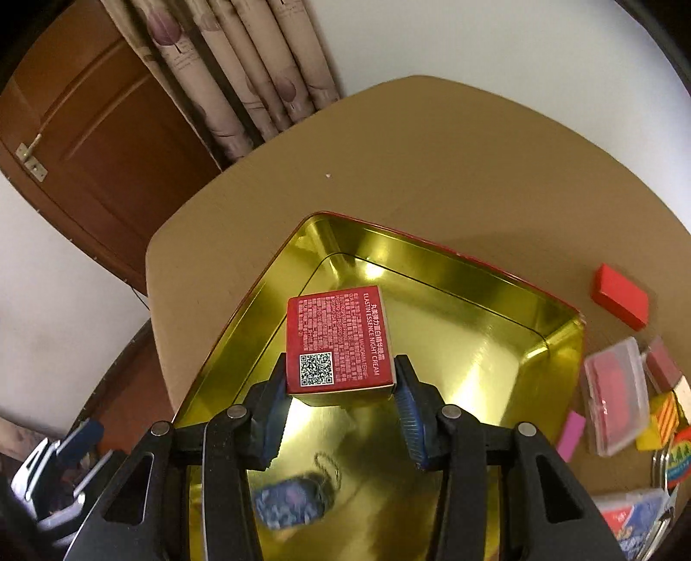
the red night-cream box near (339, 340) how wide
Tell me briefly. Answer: 4.0cm, roughly.
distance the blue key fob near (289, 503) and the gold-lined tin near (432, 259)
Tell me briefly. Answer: approx 16.0cm
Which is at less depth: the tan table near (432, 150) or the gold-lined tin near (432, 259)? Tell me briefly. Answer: Looks like the gold-lined tin.
